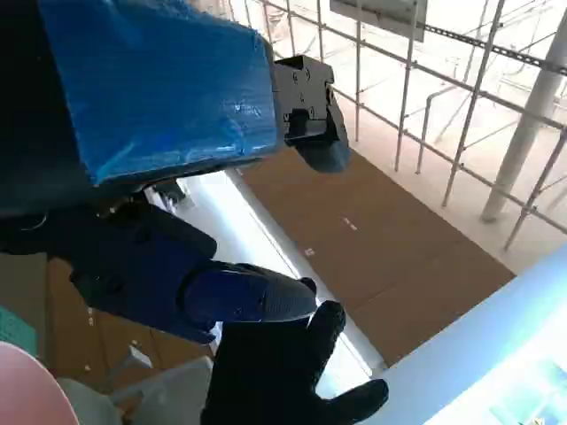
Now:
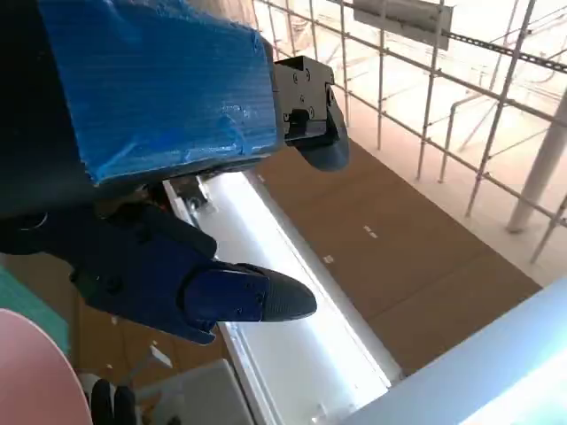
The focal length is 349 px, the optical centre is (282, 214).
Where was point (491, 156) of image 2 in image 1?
[465, 147]
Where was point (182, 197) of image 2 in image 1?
[159, 191]
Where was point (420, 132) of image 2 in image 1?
[397, 124]
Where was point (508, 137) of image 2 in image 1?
[481, 128]
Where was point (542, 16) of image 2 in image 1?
[513, 9]
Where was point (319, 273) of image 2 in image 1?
[299, 265]
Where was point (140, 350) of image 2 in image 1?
[118, 350]
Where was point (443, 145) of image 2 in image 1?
[419, 137]
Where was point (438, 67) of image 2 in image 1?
[413, 59]
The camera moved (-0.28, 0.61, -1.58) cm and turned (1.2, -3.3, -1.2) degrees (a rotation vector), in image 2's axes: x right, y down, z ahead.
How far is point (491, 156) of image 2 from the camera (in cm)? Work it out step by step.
Match in image 1: (465, 147)
Lens distortion: small
Without the rotation = (465, 147) rotated by (-1.2, 3.3, 1.2) degrees = (492, 157)
Parallax in x = 492 − 491 = 1 px, too small to triangulate
Depth by eye ≈ 260.6 cm
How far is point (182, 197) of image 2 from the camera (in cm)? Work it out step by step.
Match in image 1: (159, 191)
Lens distortion: small
Without the rotation = (159, 191) rotated by (-1.2, 3.3, 1.2) degrees = (182, 196)
Parallax in y = 196 − 197 = -1 px, too small to triangulate
Depth by eye ≈ 322.8 cm
